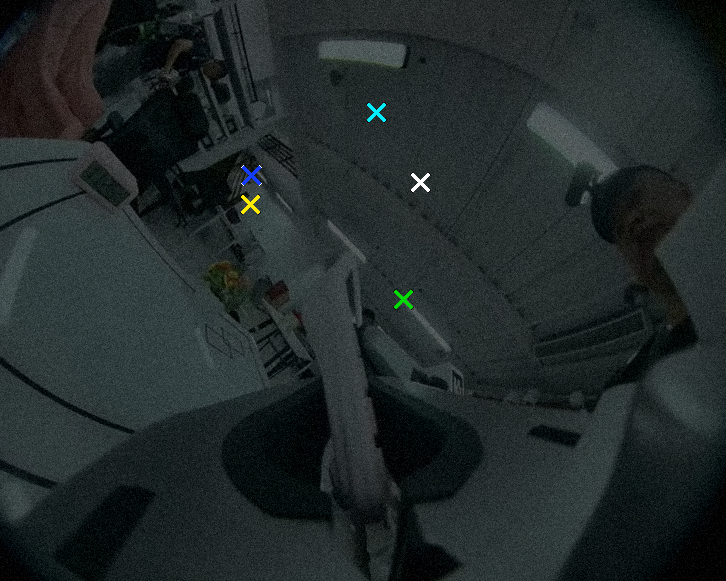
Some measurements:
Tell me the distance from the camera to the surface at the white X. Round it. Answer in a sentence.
In this image, the depth of the surface at the white X is roughly 7 ft.

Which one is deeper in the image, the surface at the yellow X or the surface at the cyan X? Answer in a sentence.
Of the surface at the cyan X and the surface at the yellow X, the one sitting further away is the surface at the yellow X.

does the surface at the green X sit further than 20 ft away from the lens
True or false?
false

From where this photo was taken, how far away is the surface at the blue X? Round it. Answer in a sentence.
The z-distance from the camera to the surface at the blue X is 15 ft.

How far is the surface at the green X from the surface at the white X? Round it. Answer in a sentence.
The segment joining the surface at the green X and the surface at the white X has a length of 6 ft.

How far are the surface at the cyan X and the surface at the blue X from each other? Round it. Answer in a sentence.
The direct distance between the surface at the cyan X and the surface at the blue X works out to 15 ft.

